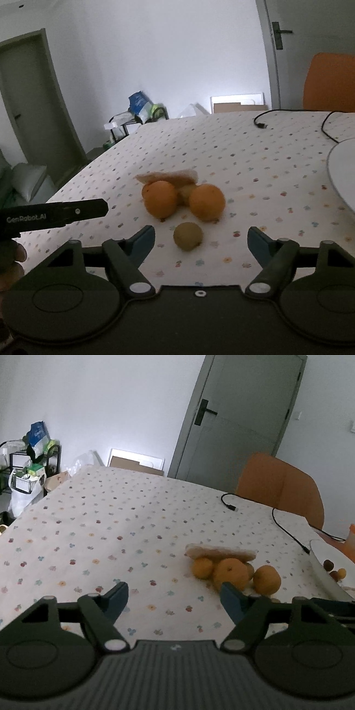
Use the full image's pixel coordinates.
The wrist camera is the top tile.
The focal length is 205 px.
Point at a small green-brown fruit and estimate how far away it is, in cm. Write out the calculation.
Location: (188, 235)
Edge pixels: (175, 243), (200, 227)
Size in the image = √((200 − 175)² + (243 − 227)²) = 30 px
Actual size ≈ 2.8 cm
Distance = focal length × actual size / size in the image = 205 × 2.8 / 30 = 19.1 cm
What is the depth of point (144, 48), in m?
1.565
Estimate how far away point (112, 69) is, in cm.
179.4
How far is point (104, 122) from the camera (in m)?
2.241
